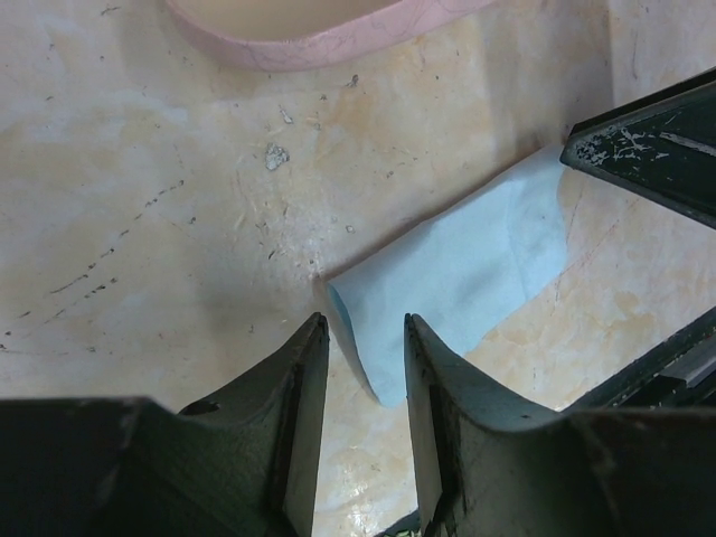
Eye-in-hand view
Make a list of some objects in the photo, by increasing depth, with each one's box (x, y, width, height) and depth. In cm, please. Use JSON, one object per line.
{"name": "pink bowl", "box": [167, 0, 326, 72], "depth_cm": 9.9}
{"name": "light blue cloth", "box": [329, 147, 238, 260], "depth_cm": 20.2}

